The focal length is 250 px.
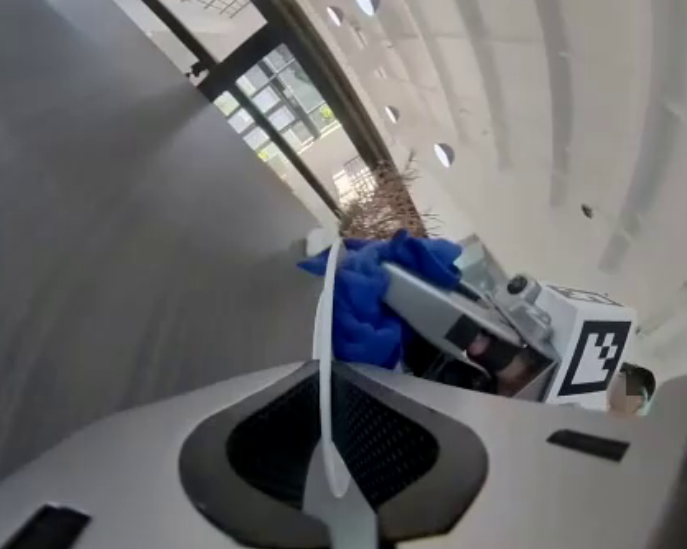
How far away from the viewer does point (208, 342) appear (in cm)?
21.8

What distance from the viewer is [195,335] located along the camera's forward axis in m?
0.207

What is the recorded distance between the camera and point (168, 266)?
0.208m

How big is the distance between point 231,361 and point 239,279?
4.22 inches

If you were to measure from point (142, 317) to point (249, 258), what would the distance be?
0.603ft

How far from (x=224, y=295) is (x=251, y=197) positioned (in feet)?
0.723

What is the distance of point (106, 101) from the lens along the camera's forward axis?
0.565ft

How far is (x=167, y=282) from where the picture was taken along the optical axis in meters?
0.200

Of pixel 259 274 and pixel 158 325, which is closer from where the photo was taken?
pixel 158 325

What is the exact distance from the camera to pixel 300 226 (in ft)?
1.820

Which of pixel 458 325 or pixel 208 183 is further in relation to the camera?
pixel 208 183

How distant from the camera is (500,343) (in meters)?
0.153

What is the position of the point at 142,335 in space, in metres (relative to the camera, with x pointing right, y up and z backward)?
(-0.157, -0.053, -0.160)

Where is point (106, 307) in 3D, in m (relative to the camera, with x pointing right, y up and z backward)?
(-0.175, -0.030, -0.139)

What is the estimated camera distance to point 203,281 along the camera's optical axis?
0.243 meters

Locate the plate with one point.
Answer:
(323, 310)

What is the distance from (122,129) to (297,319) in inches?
13.82

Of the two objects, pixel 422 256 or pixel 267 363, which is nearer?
pixel 422 256
